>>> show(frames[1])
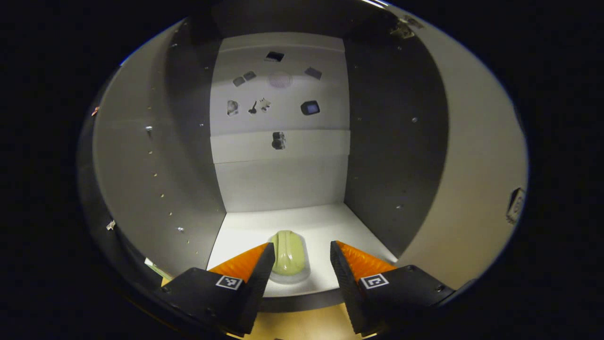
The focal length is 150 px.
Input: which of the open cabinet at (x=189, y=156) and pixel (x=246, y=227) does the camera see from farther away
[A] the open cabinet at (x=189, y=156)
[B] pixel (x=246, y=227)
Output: B
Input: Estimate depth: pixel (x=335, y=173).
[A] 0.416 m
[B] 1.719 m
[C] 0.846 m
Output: A
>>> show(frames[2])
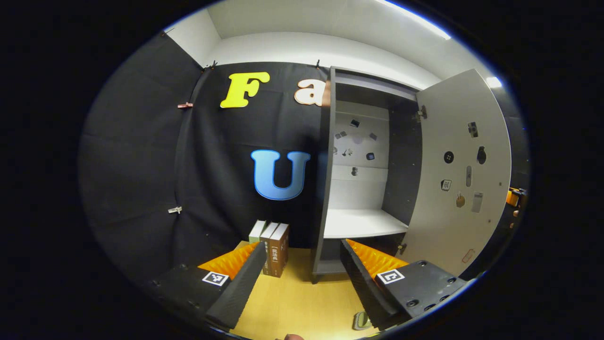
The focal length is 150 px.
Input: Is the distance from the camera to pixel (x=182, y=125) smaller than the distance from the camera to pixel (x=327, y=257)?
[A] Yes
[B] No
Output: B
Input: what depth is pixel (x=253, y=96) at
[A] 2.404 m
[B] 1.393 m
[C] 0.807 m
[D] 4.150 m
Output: C
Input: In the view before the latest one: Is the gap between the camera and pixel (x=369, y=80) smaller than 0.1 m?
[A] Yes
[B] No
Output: B
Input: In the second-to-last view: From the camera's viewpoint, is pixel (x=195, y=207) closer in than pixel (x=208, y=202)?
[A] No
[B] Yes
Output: B
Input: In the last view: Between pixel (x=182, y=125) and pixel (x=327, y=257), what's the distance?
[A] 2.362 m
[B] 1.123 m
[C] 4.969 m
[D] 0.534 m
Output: B
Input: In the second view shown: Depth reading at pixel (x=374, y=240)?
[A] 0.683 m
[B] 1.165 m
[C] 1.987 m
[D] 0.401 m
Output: A
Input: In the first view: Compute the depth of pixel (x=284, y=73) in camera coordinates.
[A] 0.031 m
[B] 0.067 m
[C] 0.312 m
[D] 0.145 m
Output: C
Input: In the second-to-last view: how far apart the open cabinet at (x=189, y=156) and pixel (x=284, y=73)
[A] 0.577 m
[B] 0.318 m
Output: B
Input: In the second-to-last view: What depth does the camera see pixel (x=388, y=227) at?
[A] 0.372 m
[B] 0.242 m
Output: B
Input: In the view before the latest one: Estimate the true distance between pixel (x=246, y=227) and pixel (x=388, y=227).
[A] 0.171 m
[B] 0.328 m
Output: B
